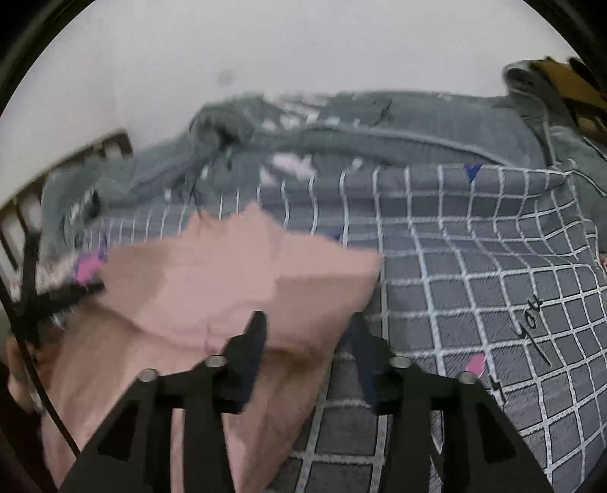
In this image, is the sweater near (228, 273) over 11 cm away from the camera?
Yes

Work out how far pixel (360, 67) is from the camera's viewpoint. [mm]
Approximately 480 mm

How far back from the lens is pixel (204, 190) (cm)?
Approximately 38.0 cm

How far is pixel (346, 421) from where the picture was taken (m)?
Approximately 0.117 m

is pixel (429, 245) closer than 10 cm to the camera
No

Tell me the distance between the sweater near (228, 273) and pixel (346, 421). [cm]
Approximately 18.8 cm

